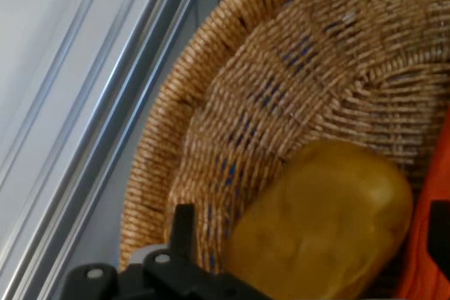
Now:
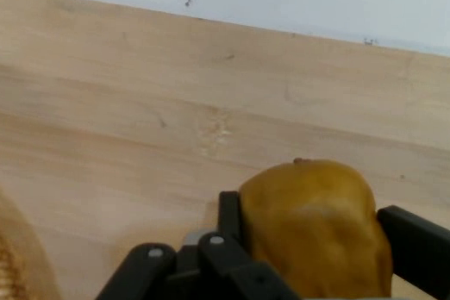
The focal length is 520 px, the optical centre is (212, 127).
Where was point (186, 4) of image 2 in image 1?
out of view
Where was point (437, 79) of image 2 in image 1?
out of view
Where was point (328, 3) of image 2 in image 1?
out of view
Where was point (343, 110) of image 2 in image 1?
out of view
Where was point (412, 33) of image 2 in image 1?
out of view
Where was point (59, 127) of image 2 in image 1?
out of view
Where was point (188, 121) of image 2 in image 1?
out of view
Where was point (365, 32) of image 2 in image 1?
out of view
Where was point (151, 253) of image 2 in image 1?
on the gripper
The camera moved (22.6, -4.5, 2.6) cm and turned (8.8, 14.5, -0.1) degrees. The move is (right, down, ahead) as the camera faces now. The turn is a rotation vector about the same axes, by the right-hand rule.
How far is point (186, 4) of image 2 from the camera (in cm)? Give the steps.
Same point in image 1: out of view, so can't triangulate
Estimated depth ≈ 28.6 cm
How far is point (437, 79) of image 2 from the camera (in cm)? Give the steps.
Same point in image 1: out of view, so can't triangulate
Estimated depth ≈ 24.0 cm
